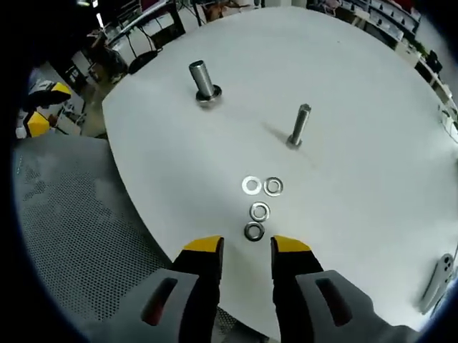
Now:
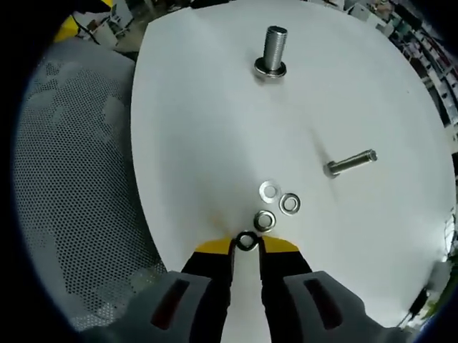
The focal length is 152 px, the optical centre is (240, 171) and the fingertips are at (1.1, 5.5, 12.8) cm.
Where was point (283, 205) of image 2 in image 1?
[268, 190]
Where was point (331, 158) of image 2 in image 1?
[288, 134]
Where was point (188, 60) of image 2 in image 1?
[147, 118]
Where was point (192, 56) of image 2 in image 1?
[148, 113]
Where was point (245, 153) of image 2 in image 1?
[217, 166]
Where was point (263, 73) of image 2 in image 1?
[206, 102]
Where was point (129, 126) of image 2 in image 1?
[124, 192]
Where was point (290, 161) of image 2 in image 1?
[256, 154]
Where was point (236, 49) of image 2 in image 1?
[178, 91]
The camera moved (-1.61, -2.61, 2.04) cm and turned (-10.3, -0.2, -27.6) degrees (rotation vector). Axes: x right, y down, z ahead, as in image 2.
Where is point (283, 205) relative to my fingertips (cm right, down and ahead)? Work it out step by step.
Same point in image 1: (268, 190)
Lens distortion: small
With the camera's turn undone = (268, 190) rotated by (10.3, 0.2, 27.6) degrees = (263, 174)
Disparity in y = 174 − 205 = -31 px
Pixels from centre = 174 − 171 = 3 px
Depth = (focal length × move down − pixels from centre × move ahead) / disparity = (152 × (-2.61) − 3 × 2.04) / (-31) = (-396.72 − 6.12) / (-31) = -402.84 / (-31) = 13.0 cm
Right of the camera ≈ 3.9 cm
Down from the camera ≈ 3.1 cm
Offset = (right, down, depth) − fingertips = (3.9, 3.1, 13.0) − (1.1, 5.5, 12.8) = (2.8, -2.4, 0.2) cm
Between the fingers? no
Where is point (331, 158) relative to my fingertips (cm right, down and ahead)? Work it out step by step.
Same point in image 1: (288, 134)
Lens distortion: large, but it has little effect on this depth
With the camera's turn undone = (288, 134) rotated by (10.3, 0.2, 27.6) degrees = (310, 133)
Disparity in y = 133 − 158 = -25 px
Pixels from centre = 133 − 171 = -38 px
Depth = (focal length × move down − pixels from centre × move ahead) / disparity = (152 × (-2.61) − (-38) × 2.04) / (-25) = (-396.72 − (-77.52)) / (-25) = -319.2 / (-25) = 12.8 cm
Right of the camera ≈ 8.9 cm
Down from the camera ≈ -1.2 cm
Offset = (right, down, depth) − fingertips = (8.9, -1.2, 12.8) − (1.1, 5.5, 12.8) = (7.8, -6.7, 0.0) cm
Between the fingers? no
